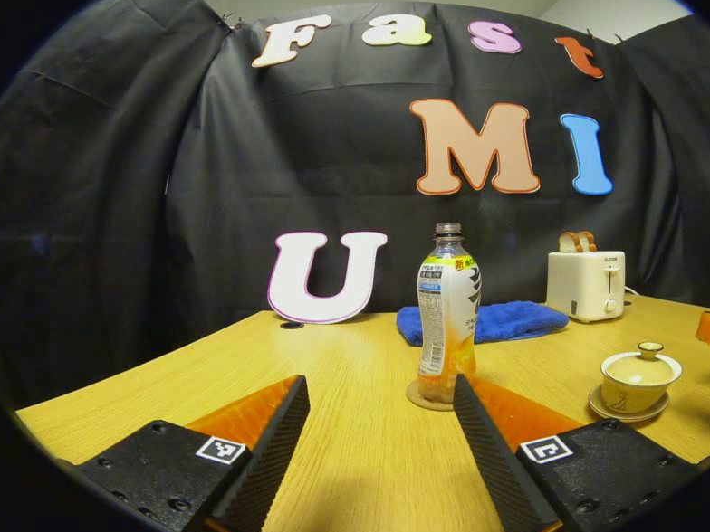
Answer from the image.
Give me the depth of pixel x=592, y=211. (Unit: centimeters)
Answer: 61.5 cm
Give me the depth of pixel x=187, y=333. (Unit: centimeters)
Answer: 76.2 cm
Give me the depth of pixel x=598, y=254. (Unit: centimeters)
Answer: 42.3 cm
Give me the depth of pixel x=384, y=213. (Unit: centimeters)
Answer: 75.6 cm
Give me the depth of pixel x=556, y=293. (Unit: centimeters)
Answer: 57.3 cm
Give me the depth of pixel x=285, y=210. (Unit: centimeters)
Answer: 76.9 cm
